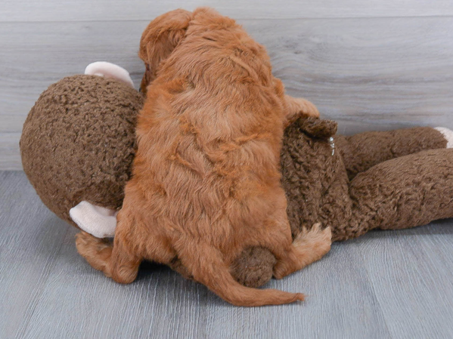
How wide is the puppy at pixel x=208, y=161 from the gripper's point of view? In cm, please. 13.2
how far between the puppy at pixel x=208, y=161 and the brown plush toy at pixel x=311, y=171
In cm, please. 14.3
